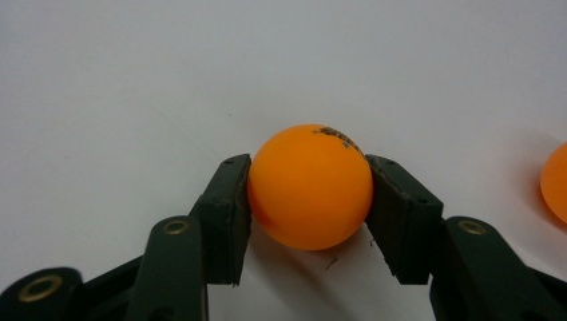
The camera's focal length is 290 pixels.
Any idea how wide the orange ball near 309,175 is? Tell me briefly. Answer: Roughly 1.3 inches.
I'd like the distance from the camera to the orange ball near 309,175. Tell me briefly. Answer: It's 2.7 inches away.
